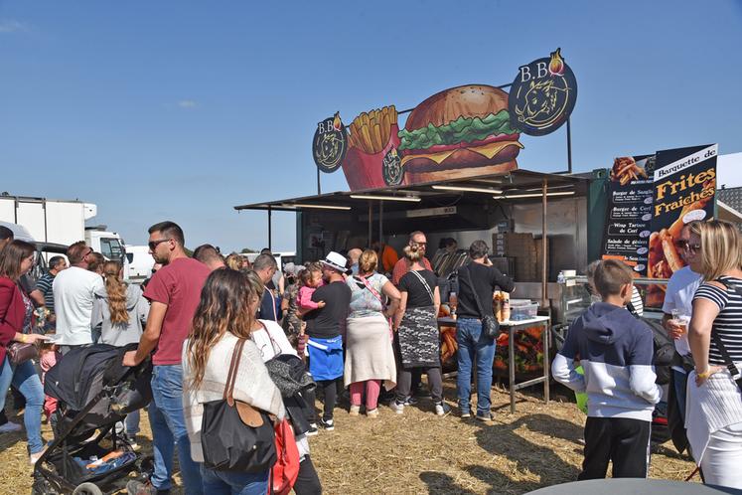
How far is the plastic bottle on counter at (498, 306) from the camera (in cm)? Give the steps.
Edge pixels: (499, 292), (499, 321)
True span ≈ 32.9 cm
Apparent span = 321 - 292 = 29 px
Focal length ≈ 560 px
Distance = focal length × true span / apparent span = 560 × 32.9 / 29 = 635.3 cm
